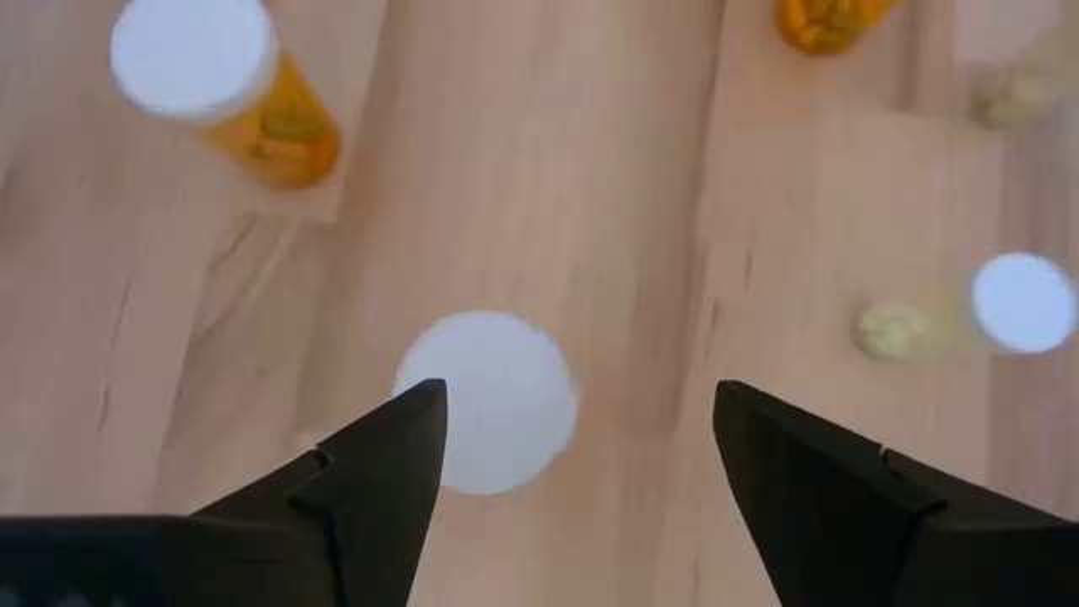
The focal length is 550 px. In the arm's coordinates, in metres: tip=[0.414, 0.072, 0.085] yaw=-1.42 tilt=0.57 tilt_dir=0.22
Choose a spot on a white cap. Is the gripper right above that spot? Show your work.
White cap: pixel (1020, 289)
Spot straight below the gripper: (585, 404)
Offset right in the image ~ 0.113 m
Offset up in the image ~ 0.029 m
Image right, in the arm's axes = (cos(yaw), sin(yaw)) = (cos(-1.42), sin(-1.42)) = (0.150, -0.989)
Image up, in the arm's axes = (-sin(yaw), cos(yaw)) = (0.989, 0.150)
Move = offset right * image right + offset up * image up = 0.113 * (0.150, -0.989) + 0.029 * (0.989, 0.150) = (0.046, -0.107) m
New position = tip + move = (0.414, 0.072) + (0.046, -0.107) = (0.460, -0.035) m
Distance to move = sqrt(0.046**2 + (-0.107)**2) = 0.116 m
Lined up (within 0.02 m)? 0.116 >= 0.02, so no
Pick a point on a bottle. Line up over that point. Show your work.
Bottle: pixel (204, 68)
Spot straight below the gripper: (585, 404)
Offset right in the image ~ -0.105 m
Offset up in the image ~ 0.091 m
Image right, in the arm's axes = (cos(yaw), sin(yaw)) = (cos(-1.42), sin(-1.42)) = (0.150, -0.989)
Image up, in the arm's axes = (-sin(yaw), cos(yaw)) = (0.989, 0.150)
Move = offset right * image right + offset up * image up = -0.105 * (0.150, -0.989) + 0.091 * (0.989, 0.150) = (0.074, 0.117) m
New position = tip + move = (0.414, 0.072) + (0.074, 0.117) = (0.488, 0.189) m
Distance to move = sqrt(0.074**2 + 0.117**2) = 0.138 m
Lined up before the move (within 0.02 m)? 0.138 >= 0.02, so no
